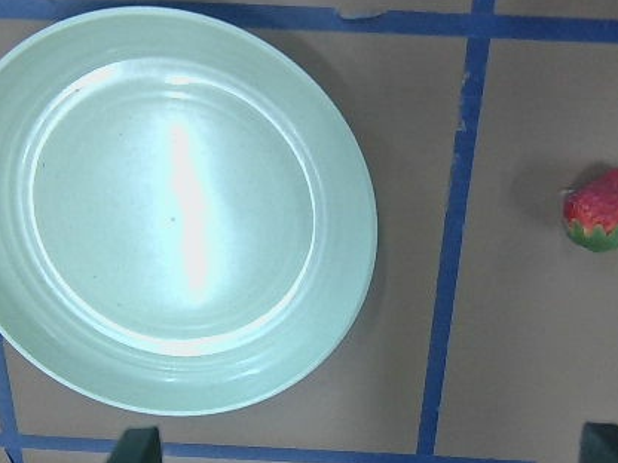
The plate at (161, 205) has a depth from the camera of 33.2 cm.
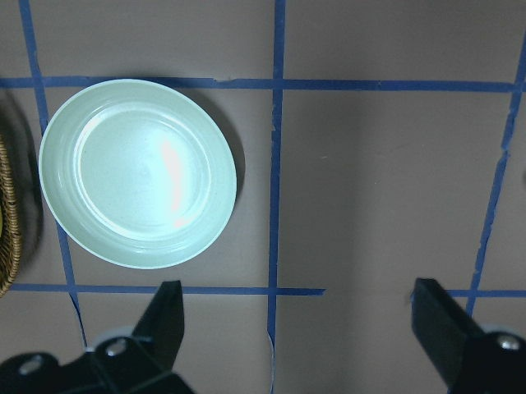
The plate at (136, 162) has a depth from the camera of 39.9 cm.
